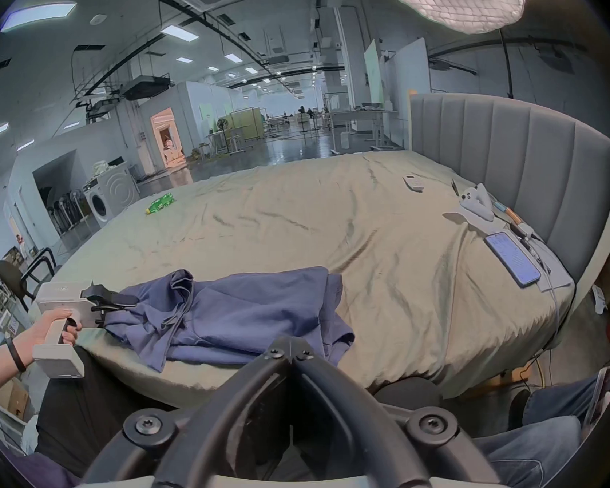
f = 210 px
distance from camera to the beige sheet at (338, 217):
1.7 ft
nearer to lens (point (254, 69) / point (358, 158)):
Point (358, 158)
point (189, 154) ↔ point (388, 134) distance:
20.5 ft
